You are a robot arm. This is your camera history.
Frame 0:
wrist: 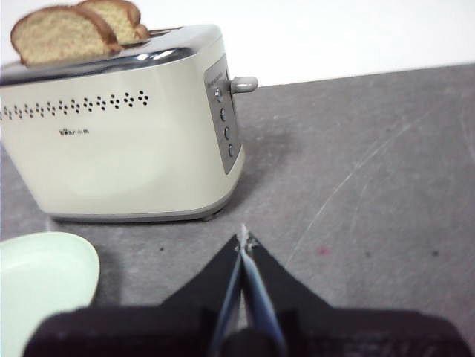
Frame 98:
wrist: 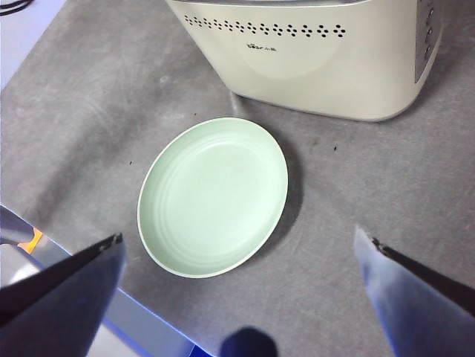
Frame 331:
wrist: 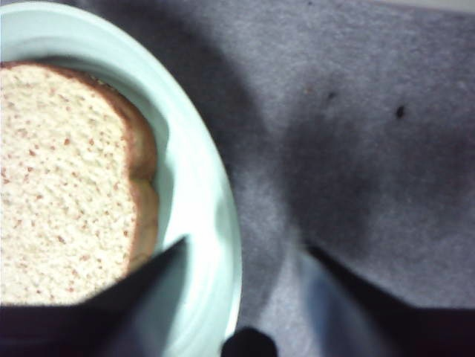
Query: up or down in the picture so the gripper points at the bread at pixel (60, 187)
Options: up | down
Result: up
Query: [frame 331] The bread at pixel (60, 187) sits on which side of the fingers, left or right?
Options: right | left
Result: left
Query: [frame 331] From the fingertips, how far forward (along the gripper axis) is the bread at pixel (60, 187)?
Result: 0.025 m
